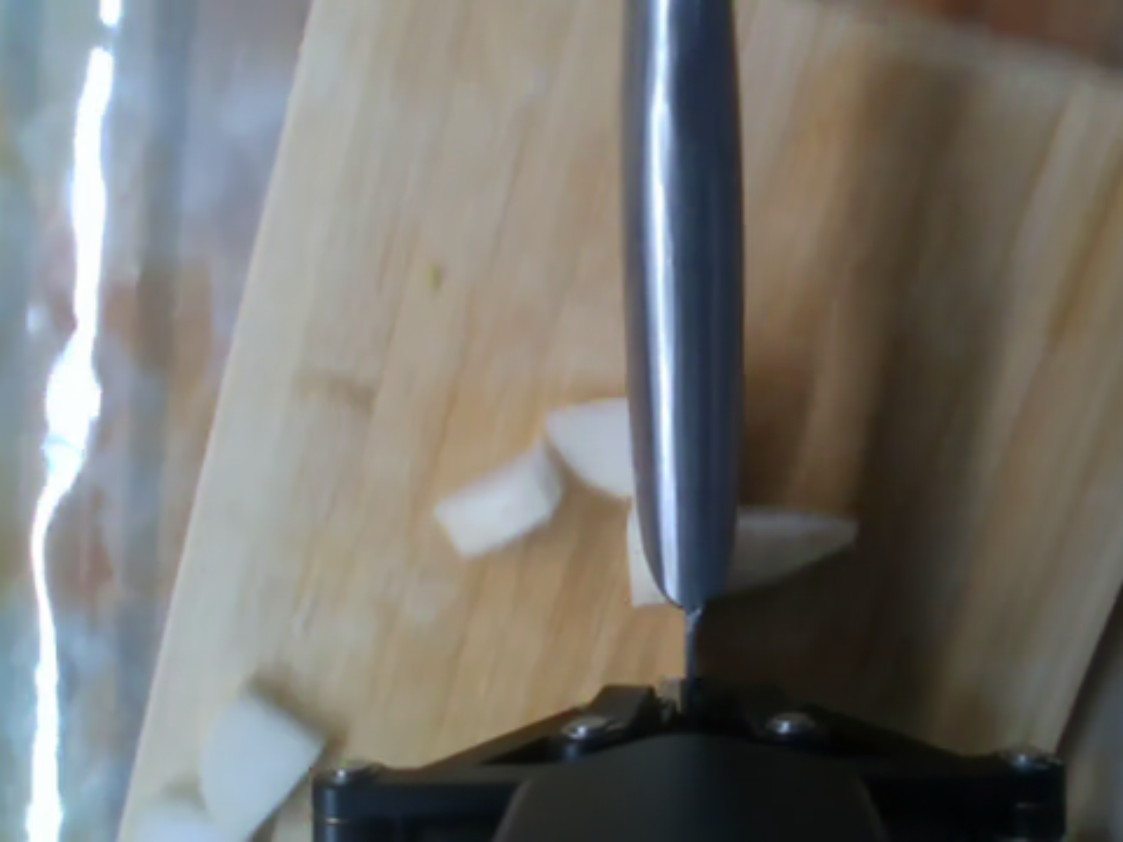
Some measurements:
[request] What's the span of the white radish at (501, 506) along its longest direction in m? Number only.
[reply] 0.032
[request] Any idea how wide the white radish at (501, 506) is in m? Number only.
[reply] 0.017
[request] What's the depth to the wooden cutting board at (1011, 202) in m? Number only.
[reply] 0.258
